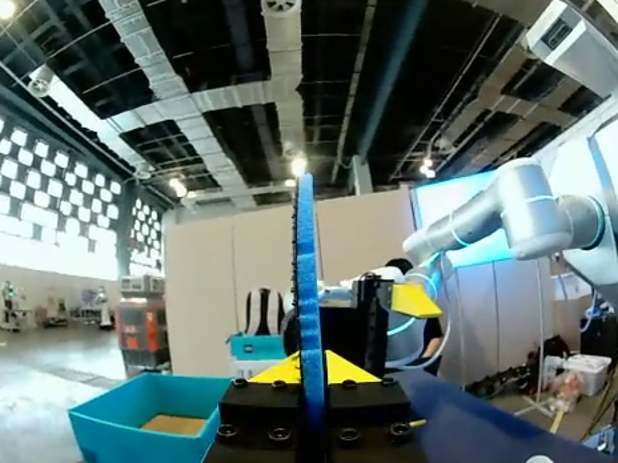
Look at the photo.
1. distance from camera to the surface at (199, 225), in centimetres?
258.7 centimetres.
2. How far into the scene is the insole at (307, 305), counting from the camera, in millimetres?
94 millimetres.
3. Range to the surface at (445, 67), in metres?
4.243 metres.
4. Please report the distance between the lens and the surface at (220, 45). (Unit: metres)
4.025 metres.
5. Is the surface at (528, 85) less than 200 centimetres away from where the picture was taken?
No.
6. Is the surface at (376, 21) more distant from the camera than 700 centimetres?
No.
